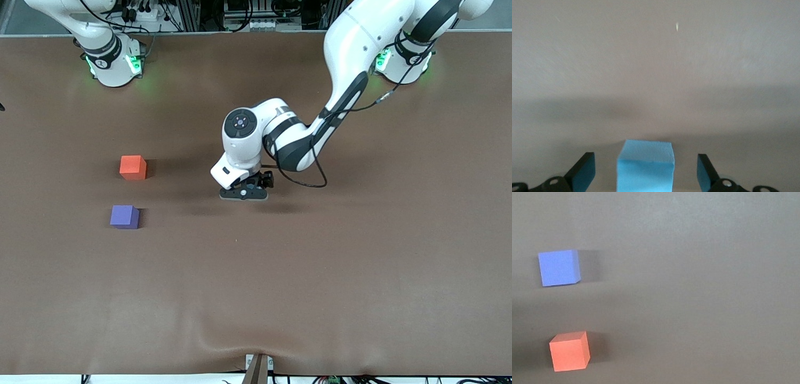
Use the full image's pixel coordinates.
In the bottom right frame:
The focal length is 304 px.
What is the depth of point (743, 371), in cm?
64.5
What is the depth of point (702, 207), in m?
0.569
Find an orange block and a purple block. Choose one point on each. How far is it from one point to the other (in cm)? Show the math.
Orange block: at (570, 352), depth ≈ 57.7 cm
Purple block: at (557, 268), depth ≈ 54.3 cm
Difference across the image ≈ 15.5 cm
Depth difference = 57.7 - 54.3 = 3.4 cm
Distance = sqrt(difference across the image^2 + depth difference^2) = sqrt(15.5^2 + 3.4^2) = 15.9 cm
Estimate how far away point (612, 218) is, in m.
0.576
